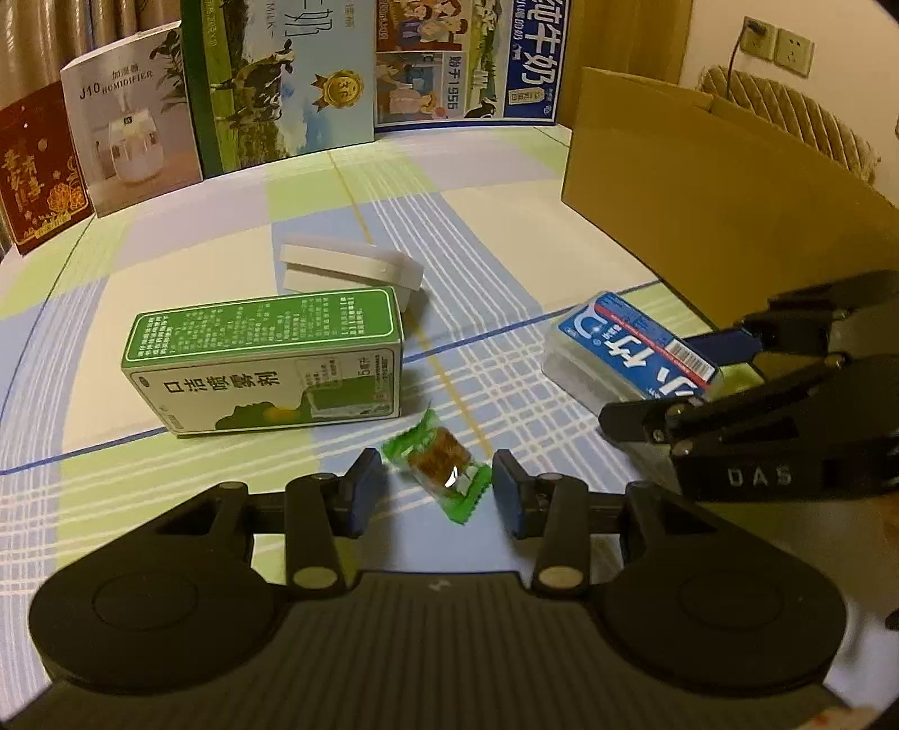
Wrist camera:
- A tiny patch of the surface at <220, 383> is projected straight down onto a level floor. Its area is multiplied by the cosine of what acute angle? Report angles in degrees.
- around 88°
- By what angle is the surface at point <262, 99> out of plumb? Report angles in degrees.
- around 1°
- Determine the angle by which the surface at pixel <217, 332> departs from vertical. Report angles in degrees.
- around 83°
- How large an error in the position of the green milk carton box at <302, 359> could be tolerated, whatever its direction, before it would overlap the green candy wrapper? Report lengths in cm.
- around 1.4 centimeters
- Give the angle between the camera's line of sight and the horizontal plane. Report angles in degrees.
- around 48°
